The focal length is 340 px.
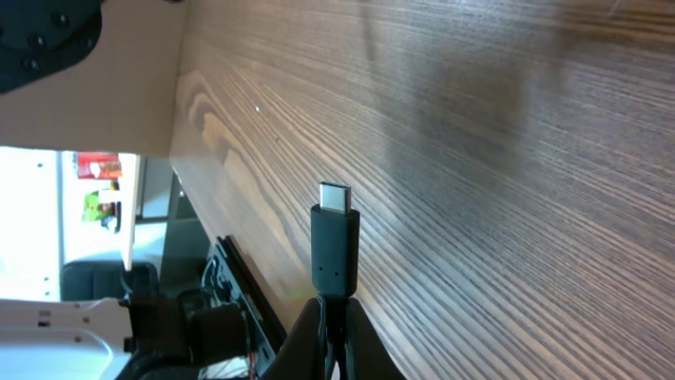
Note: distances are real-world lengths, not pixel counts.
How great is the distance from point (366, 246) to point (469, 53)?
162mm

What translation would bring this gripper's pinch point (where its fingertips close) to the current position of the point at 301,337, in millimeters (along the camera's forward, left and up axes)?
(-26, 7, 5)

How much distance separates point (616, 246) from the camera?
156 millimetres

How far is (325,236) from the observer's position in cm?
9.3

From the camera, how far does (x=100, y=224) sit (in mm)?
2200

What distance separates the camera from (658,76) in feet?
0.473

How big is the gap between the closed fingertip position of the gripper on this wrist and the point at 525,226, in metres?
0.140

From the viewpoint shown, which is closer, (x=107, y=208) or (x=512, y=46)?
(x=512, y=46)

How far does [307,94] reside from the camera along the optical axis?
1.143ft

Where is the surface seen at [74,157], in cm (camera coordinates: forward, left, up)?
(192.2, 147.5, 17.9)

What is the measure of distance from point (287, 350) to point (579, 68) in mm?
187

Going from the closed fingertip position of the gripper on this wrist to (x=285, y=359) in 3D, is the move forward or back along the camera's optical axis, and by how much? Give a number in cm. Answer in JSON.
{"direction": "back", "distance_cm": 3.3}

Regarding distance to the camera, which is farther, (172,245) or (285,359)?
(172,245)

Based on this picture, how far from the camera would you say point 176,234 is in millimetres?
2402

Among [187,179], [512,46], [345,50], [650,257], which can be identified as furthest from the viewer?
[187,179]

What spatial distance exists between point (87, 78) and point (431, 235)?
721mm

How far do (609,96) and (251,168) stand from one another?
380 millimetres

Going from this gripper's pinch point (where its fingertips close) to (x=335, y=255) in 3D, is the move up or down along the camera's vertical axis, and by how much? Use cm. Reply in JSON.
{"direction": "up", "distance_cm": 1.7}

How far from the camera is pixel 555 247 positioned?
6.90 inches

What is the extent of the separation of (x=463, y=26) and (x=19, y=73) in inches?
9.35

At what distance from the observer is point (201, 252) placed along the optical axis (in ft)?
8.464

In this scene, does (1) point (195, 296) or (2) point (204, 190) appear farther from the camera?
(2) point (204, 190)

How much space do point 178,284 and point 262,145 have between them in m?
2.594

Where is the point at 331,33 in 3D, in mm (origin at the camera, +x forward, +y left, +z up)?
(318, 2, 145)

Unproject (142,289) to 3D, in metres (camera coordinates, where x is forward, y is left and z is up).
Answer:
(2.447, 1.379, -0.723)

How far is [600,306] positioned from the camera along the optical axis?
161 mm

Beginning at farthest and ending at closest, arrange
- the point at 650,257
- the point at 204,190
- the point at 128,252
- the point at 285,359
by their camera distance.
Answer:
the point at 128,252, the point at 204,190, the point at 650,257, the point at 285,359
